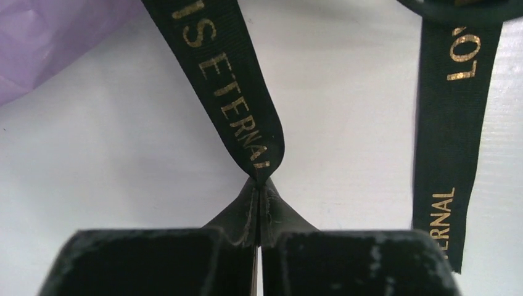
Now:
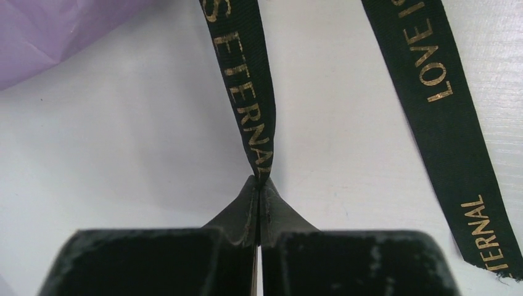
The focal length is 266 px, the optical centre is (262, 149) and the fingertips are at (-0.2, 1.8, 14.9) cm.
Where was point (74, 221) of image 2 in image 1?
[47, 236]
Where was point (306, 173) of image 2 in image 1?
[295, 183]
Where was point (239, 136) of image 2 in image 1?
[223, 145]
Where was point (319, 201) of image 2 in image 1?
[308, 208]
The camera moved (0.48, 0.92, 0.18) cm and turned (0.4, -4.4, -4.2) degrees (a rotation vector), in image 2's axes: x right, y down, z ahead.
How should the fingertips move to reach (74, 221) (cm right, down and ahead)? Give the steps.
Same point in image 1: (47, 236)
Lens distortion: small
Corrected for the turn = (47, 236) rotated by (-0.4, 4.4, 4.2) degrees = (73, 219)
Shift in y = 219 − 221 = -2 px, too small to triangulate
Depth ≈ 26.5 cm
Right of the camera ≈ -19.0 cm
Down from the camera ≈ 7.3 cm
From the fingertips = (right, down, depth) − fingertips = (-19.0, 7.3, 26.5) − (-0.2, 1.8, 14.9) = (-18.8, 5.5, 11.6) cm
Between the fingers? no
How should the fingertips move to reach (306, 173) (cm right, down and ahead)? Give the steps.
Same point in image 1: (295, 183)
Lens distortion: small
Corrected for the turn = (295, 183) rotated by (-0.4, 4.4, 4.2) degrees = (313, 188)
Shift in y = 188 − 173 = 15 px
Pixels from centre = 188 − 149 = 39 px
Depth = (focal length × move down − pixels from centre × move ahead) / shift = (266 × 0.92 − 39 × 0.18) / 15 = (244.72 − 7.02) / 15 = 237.7 / 15 = 15.8 cm
Right of the camera = (x − centre x) × depth / focal length = (306 − 262) × 15.8 / 266 = 2.6 cm
Down from the camera = (y − centre y) × depth / focal length = (173 − 149) × 15.8 / 266 = 1.4 cm
From the fingertips = (right, down, depth) − fingertips = (2.6, 1.4, 15.8) − (-0.2, 1.8, 14.9) = (2.8, -0.4, 0.9) cm
Between the fingers? maybe
